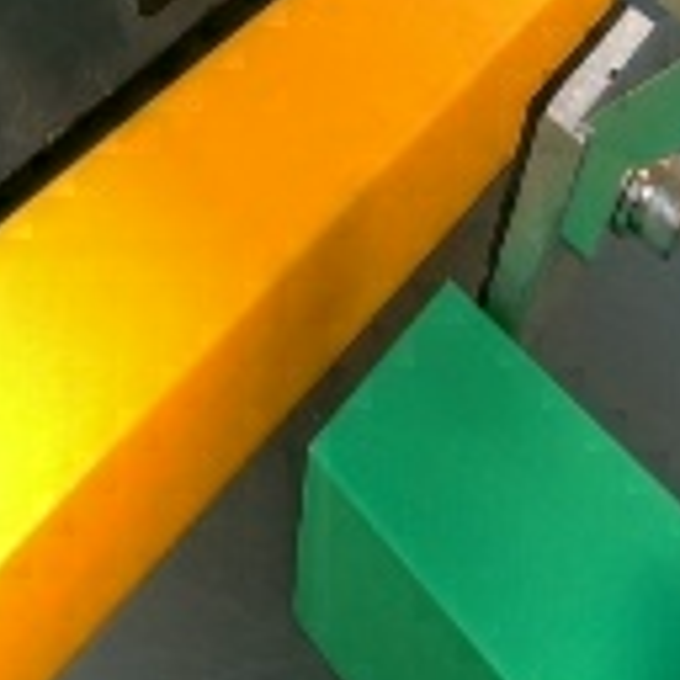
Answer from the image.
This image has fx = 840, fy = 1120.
**Question:** Which of point (183, 677) and point (438, 220) is at the greater distance from the camera?
A: point (438, 220)
B: point (183, 677)
**Answer:** A

**Question:** Which one's further back, point (321, 108) or point (470, 401)?
A: point (321, 108)
B: point (470, 401)
**Answer:** A

**Question:** Compare the depth of point (337, 502) and point (507, 92). Which is farther?
A: point (337, 502)
B: point (507, 92)
**Answer:** B

**Question:** Say how far point (188, 50) is from point (337, 502).
A: 7.9 centimeters
B: 5.2 centimeters
C: 18.0 centimeters
D: 11.9 centimeters
**Answer:** D

**Question:** What is the Euclidean distance between point (507, 92) and point (321, 108)?
A: 4.6 centimeters
B: 6.9 centimeters
**Answer:** A

**Question:** Could you estimate how far point (188, 50) is from the camera?
A: 20.0 centimeters
B: 10.3 centimeters
**Answer:** A

**Question:** Using depth, how far is point (438, 220) from point (183, 677)?
A: 4.1 centimeters
B: 8.6 centimeters
C: 0.9 centimeters
D: 1.9 centimeters
**Answer:** B

